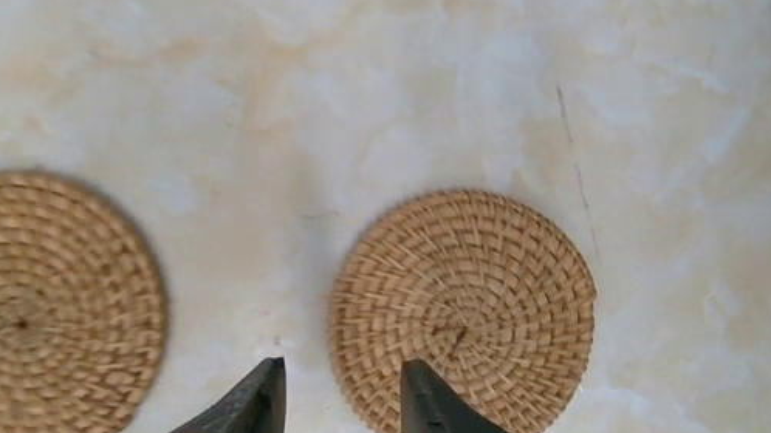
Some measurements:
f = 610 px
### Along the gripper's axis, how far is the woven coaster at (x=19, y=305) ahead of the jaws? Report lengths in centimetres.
5.5 cm

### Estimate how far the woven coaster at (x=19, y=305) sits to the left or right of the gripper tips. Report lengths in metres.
Left 0.119 m

